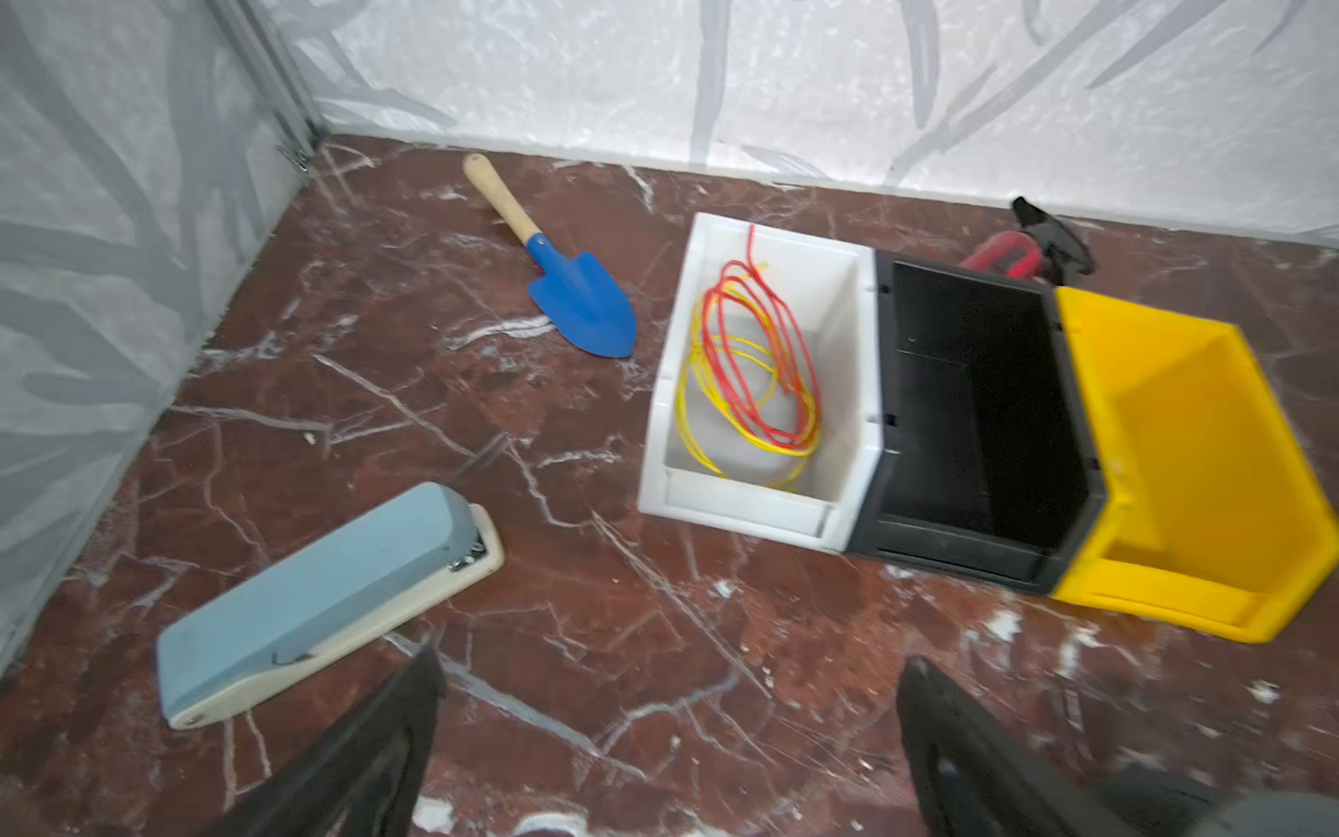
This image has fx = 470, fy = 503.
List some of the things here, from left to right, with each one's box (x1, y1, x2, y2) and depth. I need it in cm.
1. light blue stapler: [157, 483, 504, 730]; 21.3 cm
2. blue hand trowel: [463, 153, 636, 358]; 36.7 cm
3. white plastic bin: [638, 213, 882, 552]; 32.6 cm
4. red and yellow wire: [675, 225, 822, 488]; 25.7 cm
5. black plastic bin: [849, 253, 1105, 593]; 32.4 cm
6. red and black tool: [961, 197, 1096, 285]; 40.2 cm

